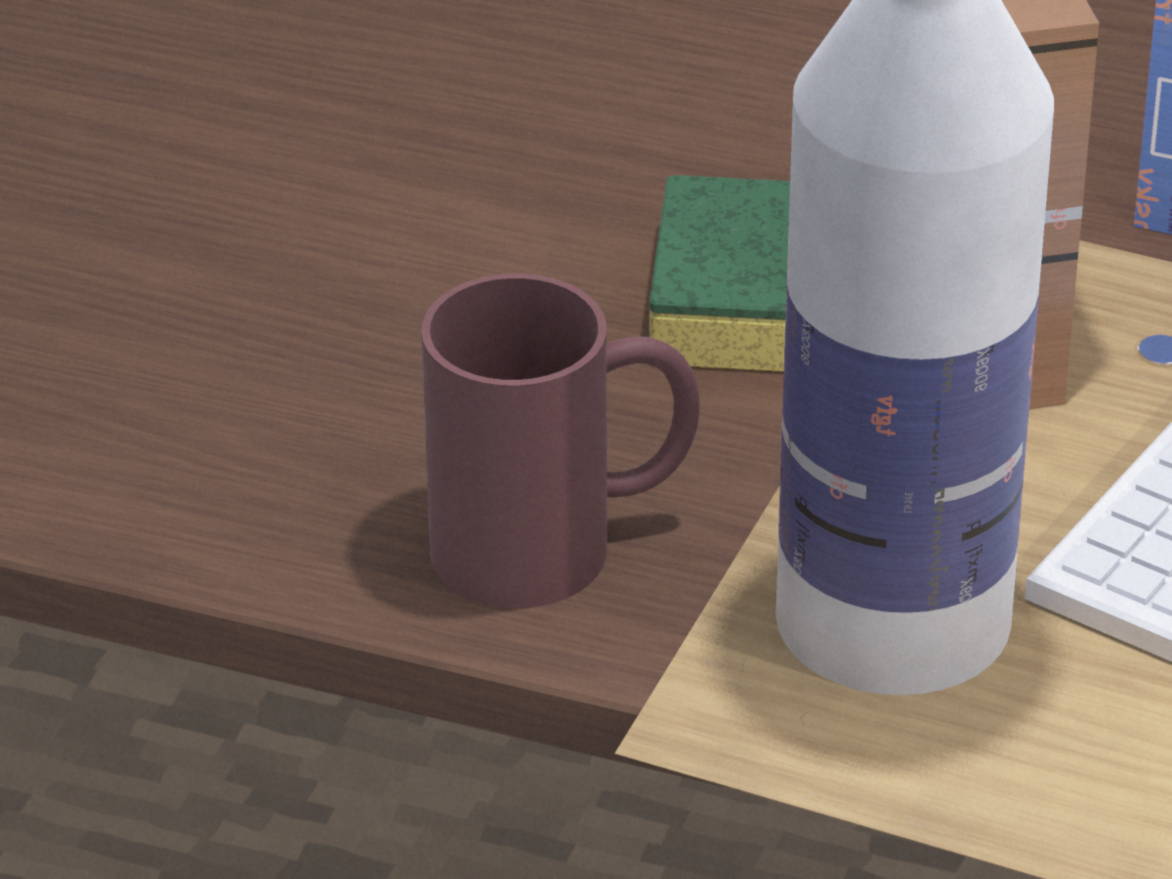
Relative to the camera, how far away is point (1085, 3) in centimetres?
149.1

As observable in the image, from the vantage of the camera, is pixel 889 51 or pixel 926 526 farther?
pixel 926 526

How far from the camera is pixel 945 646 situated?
1.451 m

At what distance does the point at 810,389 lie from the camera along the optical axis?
55.00 inches

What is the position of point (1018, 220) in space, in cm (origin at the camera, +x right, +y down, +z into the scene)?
(14.5, -7.4, 134.4)

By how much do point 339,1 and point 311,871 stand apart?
3.145ft

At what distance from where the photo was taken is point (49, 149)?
5.703 feet

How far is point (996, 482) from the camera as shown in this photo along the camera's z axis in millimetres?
1415

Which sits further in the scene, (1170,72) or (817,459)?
(1170,72)

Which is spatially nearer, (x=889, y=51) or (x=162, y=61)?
(x=889, y=51)

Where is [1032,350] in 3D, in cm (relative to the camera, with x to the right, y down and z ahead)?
(15.7, -3.1, 140.3)

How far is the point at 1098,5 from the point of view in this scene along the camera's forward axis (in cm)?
182.5

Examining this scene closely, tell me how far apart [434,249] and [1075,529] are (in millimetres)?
321

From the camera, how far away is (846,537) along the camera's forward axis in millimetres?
1422

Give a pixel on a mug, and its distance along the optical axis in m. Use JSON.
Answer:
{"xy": [530, 436], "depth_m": 1.450}

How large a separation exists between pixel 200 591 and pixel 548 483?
145 millimetres

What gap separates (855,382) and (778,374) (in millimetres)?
234

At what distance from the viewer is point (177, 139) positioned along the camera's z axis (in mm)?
1744
